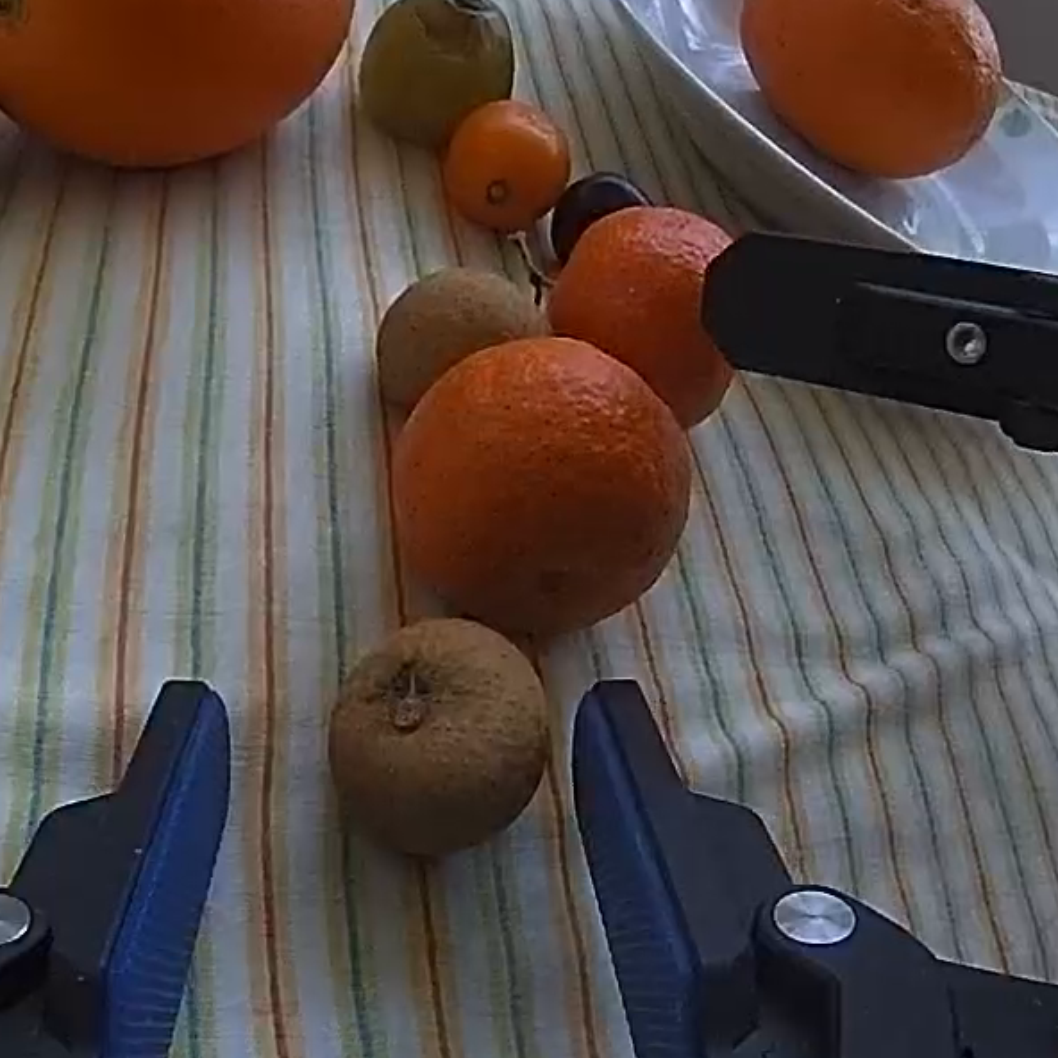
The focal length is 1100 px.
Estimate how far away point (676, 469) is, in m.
0.14
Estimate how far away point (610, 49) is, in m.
0.29
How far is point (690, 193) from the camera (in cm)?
25.2
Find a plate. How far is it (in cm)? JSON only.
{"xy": [1024, 204], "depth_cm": 28.9}
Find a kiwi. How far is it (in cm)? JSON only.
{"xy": [438, 737], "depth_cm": 11.5}
